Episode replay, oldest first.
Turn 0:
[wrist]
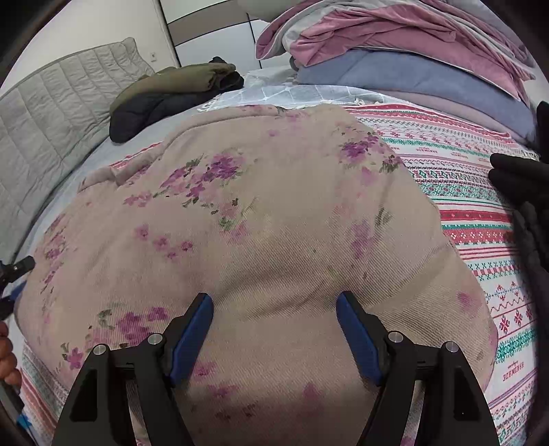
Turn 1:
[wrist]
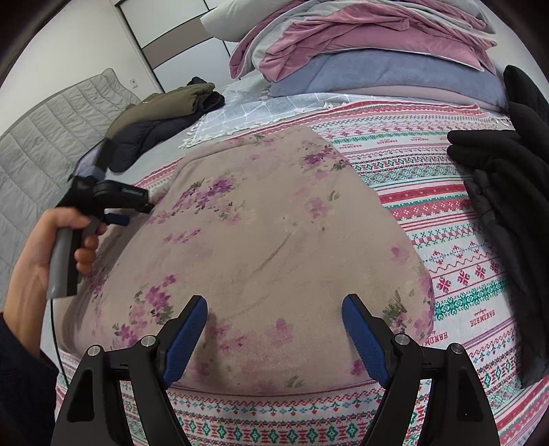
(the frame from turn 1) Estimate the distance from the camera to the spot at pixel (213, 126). about 557 mm
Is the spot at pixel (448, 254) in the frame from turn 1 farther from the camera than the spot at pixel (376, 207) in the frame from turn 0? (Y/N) Y
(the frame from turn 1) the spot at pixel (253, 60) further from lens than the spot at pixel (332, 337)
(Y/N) Y
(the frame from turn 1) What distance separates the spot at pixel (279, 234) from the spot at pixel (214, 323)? about 82 mm
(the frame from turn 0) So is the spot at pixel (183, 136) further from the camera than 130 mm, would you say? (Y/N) Y
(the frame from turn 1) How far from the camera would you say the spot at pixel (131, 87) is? about 1070 mm
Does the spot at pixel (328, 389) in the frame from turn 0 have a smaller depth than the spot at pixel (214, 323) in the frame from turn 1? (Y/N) Y
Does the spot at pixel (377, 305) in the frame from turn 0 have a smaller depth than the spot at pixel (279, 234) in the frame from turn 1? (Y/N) Y
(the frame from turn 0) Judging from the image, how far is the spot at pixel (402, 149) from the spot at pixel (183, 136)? about 286 mm
